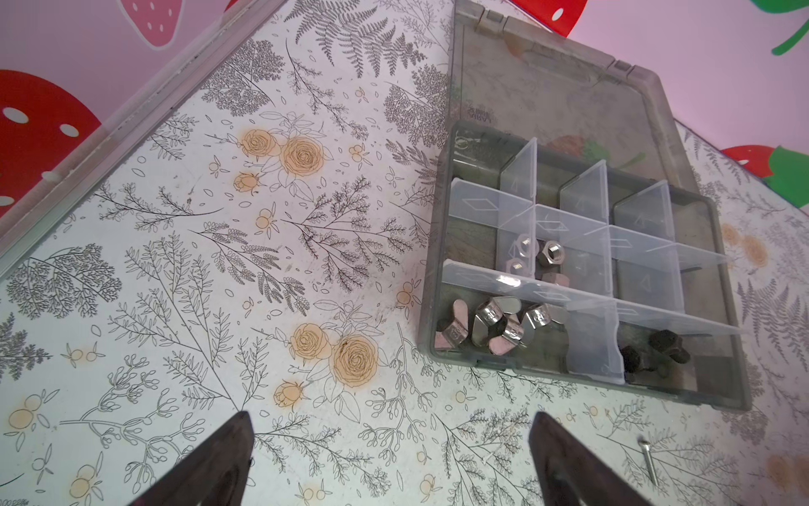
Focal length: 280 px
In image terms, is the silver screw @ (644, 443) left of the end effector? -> no
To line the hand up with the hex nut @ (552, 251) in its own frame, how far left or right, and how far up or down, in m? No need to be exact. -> 0.16 m right, then 0.03 m down
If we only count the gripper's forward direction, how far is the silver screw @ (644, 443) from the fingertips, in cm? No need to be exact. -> 10 cm
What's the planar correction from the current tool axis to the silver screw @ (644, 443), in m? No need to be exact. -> 0.23 m right, then 0.17 m down
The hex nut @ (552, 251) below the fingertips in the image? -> no
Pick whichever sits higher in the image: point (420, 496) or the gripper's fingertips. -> the gripper's fingertips
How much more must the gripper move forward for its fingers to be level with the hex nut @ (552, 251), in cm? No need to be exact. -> 20 cm
